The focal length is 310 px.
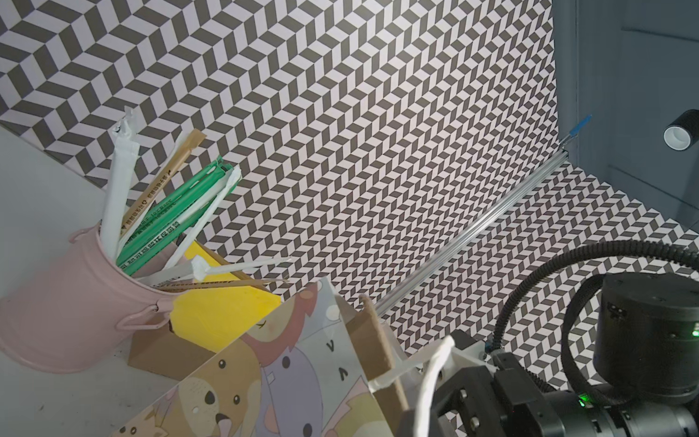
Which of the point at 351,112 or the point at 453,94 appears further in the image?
the point at 453,94

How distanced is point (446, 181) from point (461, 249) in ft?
0.80

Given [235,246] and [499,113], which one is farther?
[499,113]

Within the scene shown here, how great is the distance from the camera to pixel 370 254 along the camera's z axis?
890 mm

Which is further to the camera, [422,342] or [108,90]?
[422,342]

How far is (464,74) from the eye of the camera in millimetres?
721

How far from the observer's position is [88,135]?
56.4 centimetres

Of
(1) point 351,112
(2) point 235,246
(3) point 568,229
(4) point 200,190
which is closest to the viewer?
(4) point 200,190

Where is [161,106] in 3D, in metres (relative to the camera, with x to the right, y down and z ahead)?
(-0.283, -0.158, 0.576)

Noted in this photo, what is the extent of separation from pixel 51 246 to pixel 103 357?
0.16 m

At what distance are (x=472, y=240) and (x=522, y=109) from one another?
395 millimetres

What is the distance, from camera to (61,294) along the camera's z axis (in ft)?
1.05

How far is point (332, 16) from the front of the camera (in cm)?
58.9

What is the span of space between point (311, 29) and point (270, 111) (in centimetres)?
15.2

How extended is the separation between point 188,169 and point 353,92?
1.101 ft

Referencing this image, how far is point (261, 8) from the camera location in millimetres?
557

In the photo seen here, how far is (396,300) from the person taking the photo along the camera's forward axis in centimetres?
99.8

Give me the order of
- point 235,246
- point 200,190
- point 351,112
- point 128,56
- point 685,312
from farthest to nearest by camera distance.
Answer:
point 235,246 → point 351,112 → point 128,56 → point 200,190 → point 685,312

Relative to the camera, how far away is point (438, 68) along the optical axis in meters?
0.69

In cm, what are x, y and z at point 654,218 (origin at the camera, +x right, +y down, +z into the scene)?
(79.2, -0.7, 67.2)

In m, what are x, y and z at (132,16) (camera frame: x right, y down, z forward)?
(-0.282, -0.252, 0.521)

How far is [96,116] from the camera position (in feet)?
1.83

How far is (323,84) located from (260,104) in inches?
4.78
